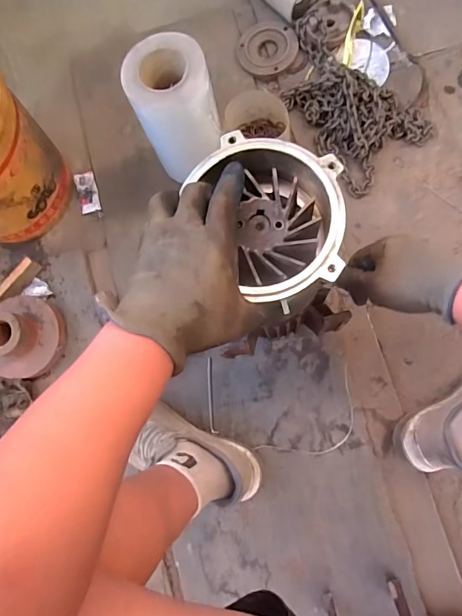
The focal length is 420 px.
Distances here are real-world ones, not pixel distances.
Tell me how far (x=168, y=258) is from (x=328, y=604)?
0.668 meters

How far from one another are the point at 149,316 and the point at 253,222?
13.5 cm

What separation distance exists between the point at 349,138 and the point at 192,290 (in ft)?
2.157

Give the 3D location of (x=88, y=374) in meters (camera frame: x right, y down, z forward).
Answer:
(-0.097, 0.045, 0.284)

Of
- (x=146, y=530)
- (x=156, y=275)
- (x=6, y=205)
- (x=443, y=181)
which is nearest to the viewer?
(x=156, y=275)

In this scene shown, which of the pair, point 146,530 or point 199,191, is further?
point 146,530

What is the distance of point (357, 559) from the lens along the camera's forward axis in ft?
2.336

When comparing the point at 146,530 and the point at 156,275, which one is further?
the point at 146,530

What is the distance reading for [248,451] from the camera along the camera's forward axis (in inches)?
28.63

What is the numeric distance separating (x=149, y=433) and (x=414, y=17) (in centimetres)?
103.4

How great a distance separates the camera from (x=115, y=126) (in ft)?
3.135

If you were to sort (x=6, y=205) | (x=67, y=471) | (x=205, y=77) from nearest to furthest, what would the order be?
1. (x=67, y=471)
2. (x=205, y=77)
3. (x=6, y=205)

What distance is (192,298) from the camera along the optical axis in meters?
0.341

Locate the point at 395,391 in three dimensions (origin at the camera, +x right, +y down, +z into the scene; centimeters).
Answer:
(30.3, 15.4, 77.1)

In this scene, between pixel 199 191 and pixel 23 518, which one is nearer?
pixel 23 518

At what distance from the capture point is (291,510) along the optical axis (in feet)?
2.429

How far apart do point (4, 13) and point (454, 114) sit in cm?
109.5

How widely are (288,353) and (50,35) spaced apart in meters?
0.959

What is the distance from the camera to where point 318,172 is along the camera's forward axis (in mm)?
387

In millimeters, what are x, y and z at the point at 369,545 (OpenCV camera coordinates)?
(236, 406, 715)

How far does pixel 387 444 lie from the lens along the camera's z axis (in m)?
0.748

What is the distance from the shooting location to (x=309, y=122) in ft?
2.882

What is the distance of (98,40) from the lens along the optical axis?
39.81 inches
